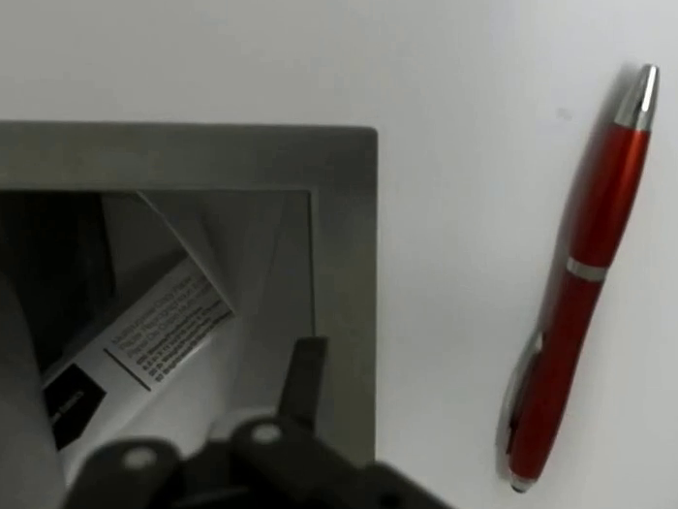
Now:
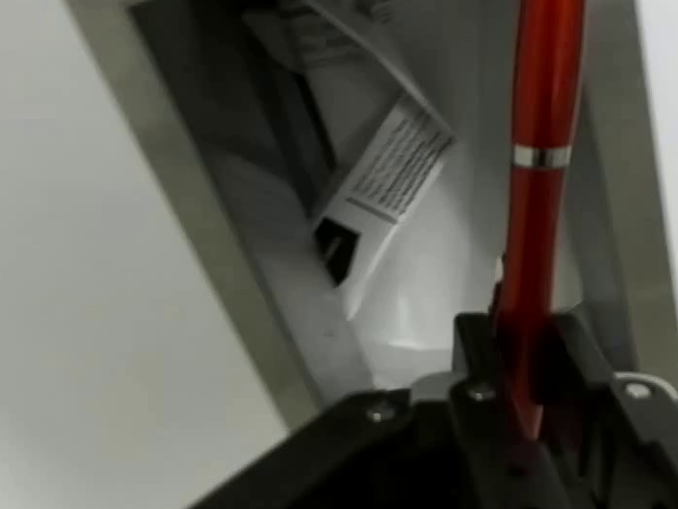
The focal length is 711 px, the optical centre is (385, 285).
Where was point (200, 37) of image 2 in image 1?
out of view
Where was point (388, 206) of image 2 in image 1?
[146, 369]
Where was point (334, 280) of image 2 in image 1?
[58, 442]
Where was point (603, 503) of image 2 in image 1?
on the gripper
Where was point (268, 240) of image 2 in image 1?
out of view
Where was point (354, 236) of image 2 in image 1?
[99, 393]
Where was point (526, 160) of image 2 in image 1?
moved
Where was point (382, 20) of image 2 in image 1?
hidden
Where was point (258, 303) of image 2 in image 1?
out of view
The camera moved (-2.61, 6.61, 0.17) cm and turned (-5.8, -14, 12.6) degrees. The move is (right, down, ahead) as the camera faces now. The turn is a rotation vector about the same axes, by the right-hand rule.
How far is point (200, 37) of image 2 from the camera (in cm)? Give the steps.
In image 1: out of view, so can't triangulate
Estimated depth ≈ 27.2 cm
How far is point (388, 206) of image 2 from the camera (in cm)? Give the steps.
In image 1: (146, 369)
Lens distortion: small
Corrected for the turn = (146, 369) rotated by (5.8, 14, -12.6) degrees = (343, 323)
Shift in y = 323 - 206 = 117 px
Pixels from centre = 323 - 285 = 38 px
Depth = (focal length × move down - pixels from centre × move ahead) / shift = (711 × 6.61 - 38 × 0.17) / 117 = (4699.71 - 6.46) / 117 = 4693.25 / 117 = 40.1 cm
